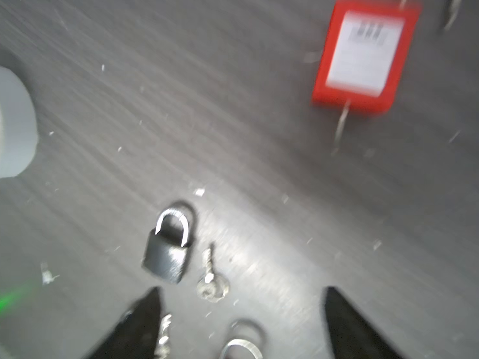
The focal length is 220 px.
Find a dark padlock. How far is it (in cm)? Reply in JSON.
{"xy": [165, 262], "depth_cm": 15.9}
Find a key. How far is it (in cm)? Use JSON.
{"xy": [212, 286], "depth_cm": 16.5}
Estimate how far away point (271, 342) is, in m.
0.16
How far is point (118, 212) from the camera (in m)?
0.18
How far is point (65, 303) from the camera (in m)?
0.20
